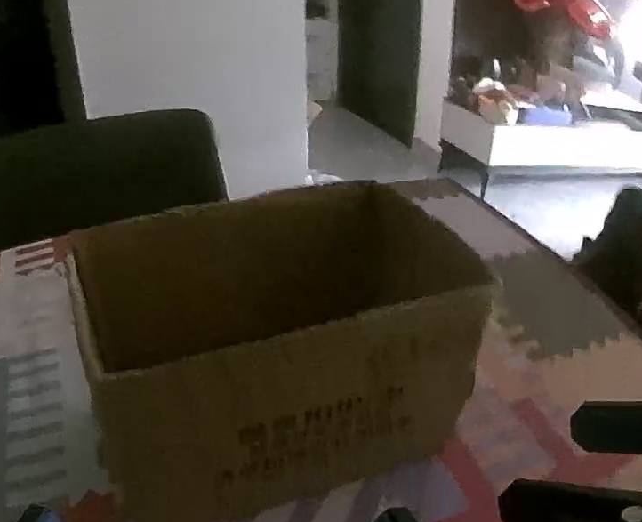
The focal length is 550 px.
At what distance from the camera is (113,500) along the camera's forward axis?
324 millimetres

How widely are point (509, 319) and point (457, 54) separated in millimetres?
2315

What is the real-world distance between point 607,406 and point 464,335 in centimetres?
14.1

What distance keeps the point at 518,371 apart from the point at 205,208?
306 millimetres

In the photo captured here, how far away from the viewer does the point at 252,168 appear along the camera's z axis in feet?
5.11

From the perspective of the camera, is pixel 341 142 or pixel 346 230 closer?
pixel 346 230

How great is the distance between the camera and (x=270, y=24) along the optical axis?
1364mm

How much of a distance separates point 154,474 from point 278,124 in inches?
53.46

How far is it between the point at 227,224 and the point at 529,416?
286 mm

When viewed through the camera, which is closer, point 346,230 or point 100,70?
point 346,230

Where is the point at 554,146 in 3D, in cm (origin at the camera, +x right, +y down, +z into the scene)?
(115.5, -60.1, 249.5)

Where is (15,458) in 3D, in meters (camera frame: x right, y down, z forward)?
(-0.228, 0.143, 0.343)

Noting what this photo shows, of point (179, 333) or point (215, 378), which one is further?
point (179, 333)

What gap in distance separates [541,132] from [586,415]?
2.53 meters

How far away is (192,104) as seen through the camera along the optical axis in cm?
138.0

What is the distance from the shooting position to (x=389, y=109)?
320.6 centimetres

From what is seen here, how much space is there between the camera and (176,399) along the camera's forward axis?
0.24 meters

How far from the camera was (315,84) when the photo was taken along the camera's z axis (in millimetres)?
3646

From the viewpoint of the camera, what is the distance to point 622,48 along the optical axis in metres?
2.77

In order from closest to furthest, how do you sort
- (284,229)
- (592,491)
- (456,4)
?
(592,491)
(284,229)
(456,4)

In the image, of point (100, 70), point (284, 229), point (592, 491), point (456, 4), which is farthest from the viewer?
point (456, 4)

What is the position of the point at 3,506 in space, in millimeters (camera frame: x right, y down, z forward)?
(-220, 167, 306)

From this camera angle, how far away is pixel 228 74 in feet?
4.54
